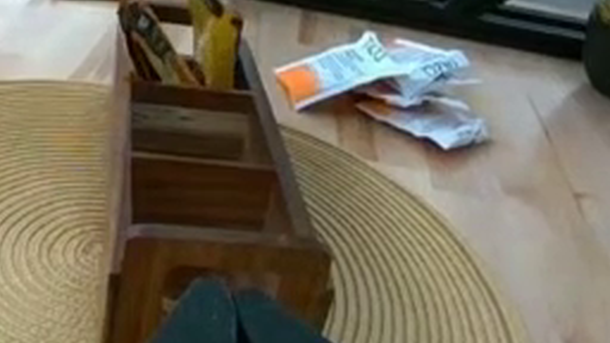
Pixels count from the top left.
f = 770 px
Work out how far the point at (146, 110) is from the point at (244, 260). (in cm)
About 15.4 cm
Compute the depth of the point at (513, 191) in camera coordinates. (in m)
About 0.490 m
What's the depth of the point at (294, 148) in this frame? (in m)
About 0.472 m
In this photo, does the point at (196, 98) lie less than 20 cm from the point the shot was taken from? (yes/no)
No
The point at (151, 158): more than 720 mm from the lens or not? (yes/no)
No
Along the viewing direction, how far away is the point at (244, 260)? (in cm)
About 24.9 cm
